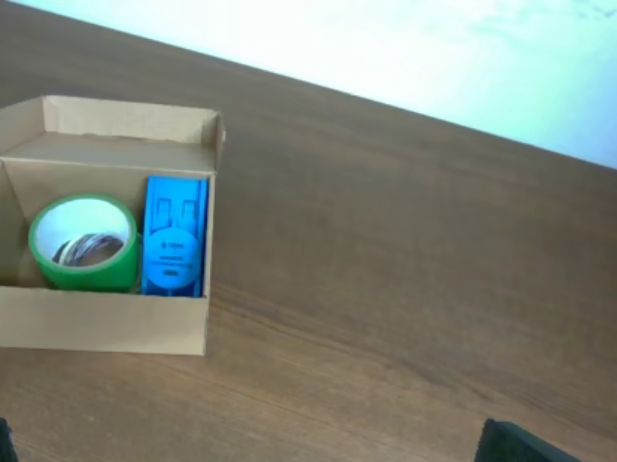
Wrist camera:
From the camera's view, to sweep the green tape roll away from the gripper, do you sweep to the right?
A. yes
B. no
-> B
To retreat from the green tape roll, should a gripper at the image's centre head left or right in the picture?
A. left
B. right
-> B
Which half of a non-mirrored copy of this photo contains the box at (81, 146), left or right?
A. right
B. left
-> B
